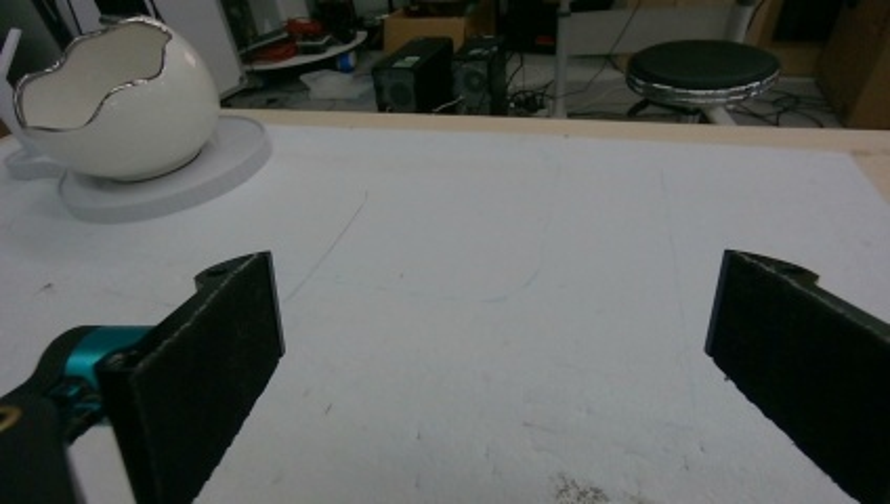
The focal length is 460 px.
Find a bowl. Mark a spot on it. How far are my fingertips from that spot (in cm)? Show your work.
Where the fingertips would meet: pixel (480, 278), depth ≈ 11.2 cm
Bowl: pixel (112, 99), depth ≈ 30.2 cm
Forward = object depth − fingertip depth = 30.2 − 11.2 = 19.0 cm
Right of the fingertips ≈ -23.0 cm
Down from the fingertips ≈ -10.8 cm
Total distance = √(forward² + right² + down²) = √(19.0² + (-23.0)² + (-10.8)²) = 31.7 cm
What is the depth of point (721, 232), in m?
0.27
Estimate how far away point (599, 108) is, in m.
1.97
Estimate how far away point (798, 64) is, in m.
2.26
